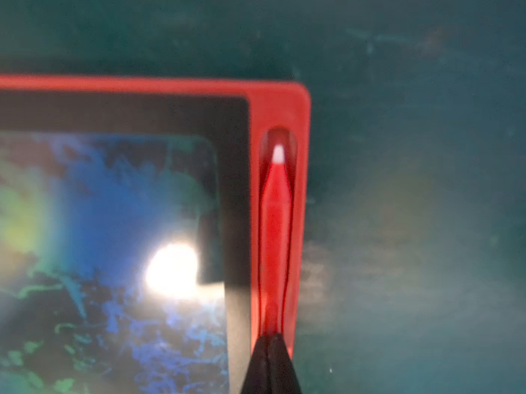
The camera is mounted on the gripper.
Prompt: How far sideways must you move the gripper to be aligned with the tablet?
[A] 5.2 centimetres left
[B] 5.2 centimetres right
Response: [A] 5.2 centimetres left

Prompt: Seen from my wrist camera, is the red stylus above or below my line, and how far?
[A] 5.2 centimetres down
[B] 5.2 centimetres up
Response: [B] 5.2 centimetres up

